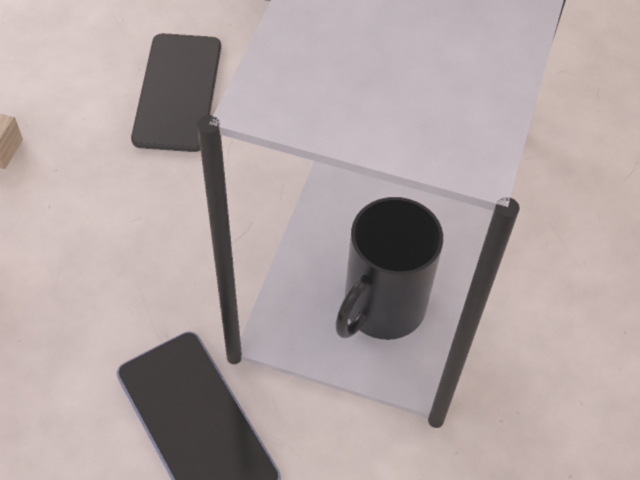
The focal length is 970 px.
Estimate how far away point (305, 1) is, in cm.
63.2
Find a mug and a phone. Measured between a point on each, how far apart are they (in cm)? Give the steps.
Mug: at (392, 248), depth ≈ 85.5 cm
Phone: at (176, 91), depth ≈ 99.4 cm
Offset across the image ≈ 26.5 cm
Depth offset = 99.4 − 85.5 = 13.9 cm
Total distance = √(offset across the image² + depth offset²) = √(26.5² + 13.9²) = 29.9 cm
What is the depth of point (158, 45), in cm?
102.7
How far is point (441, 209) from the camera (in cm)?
92.4
